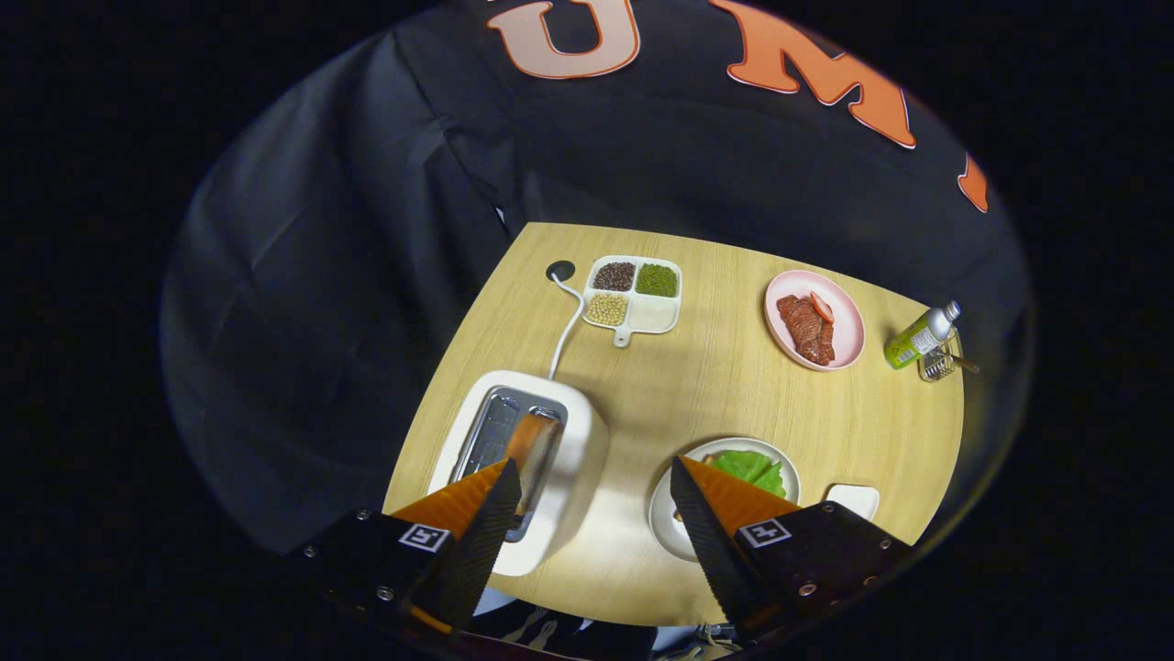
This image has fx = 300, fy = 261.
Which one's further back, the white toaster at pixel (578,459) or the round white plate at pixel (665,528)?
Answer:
I'd go with the round white plate.
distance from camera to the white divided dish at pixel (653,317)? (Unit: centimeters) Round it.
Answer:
47 centimetres from the camera.
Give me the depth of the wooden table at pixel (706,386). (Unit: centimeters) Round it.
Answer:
Roughly 41 centimetres.
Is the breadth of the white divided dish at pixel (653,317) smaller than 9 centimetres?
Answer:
nope
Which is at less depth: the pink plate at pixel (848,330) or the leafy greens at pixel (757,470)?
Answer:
Should be the leafy greens.
